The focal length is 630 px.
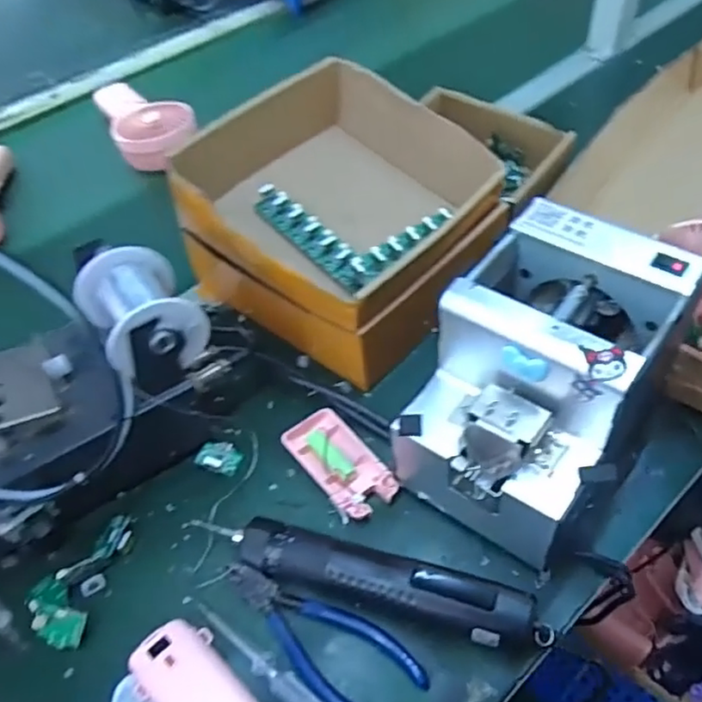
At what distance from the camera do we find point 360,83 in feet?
1.991

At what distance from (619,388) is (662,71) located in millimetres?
585

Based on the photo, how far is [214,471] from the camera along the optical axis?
0.476 m

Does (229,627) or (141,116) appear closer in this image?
(229,627)

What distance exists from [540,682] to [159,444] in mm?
785

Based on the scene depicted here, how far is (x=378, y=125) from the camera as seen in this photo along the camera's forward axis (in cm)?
61.8

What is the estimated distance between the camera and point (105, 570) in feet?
1.435

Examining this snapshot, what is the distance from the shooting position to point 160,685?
1.227ft

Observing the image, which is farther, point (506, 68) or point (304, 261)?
point (506, 68)

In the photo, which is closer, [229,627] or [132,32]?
[229,627]

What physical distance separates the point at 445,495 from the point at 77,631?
25.5cm

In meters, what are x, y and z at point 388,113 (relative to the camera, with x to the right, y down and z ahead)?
(0.037, -0.212, 0.605)

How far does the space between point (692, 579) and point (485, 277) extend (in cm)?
47.7

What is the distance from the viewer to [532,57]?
0.992 meters

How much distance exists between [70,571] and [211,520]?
9.7cm

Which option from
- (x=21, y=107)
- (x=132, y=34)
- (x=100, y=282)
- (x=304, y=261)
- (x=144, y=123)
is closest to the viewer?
(x=100, y=282)

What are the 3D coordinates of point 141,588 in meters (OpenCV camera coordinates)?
(-0.143, 0.164, 0.429)

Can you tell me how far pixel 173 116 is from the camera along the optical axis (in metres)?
0.753

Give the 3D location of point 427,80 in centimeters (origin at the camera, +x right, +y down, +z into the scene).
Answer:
(12.2, -41.0, 102.6)

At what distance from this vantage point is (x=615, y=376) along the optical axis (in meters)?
0.328

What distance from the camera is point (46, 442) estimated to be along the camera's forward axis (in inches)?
17.10

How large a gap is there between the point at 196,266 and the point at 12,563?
292 mm

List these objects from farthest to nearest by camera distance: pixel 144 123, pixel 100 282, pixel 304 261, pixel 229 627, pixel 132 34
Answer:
pixel 132 34, pixel 144 123, pixel 304 261, pixel 100 282, pixel 229 627
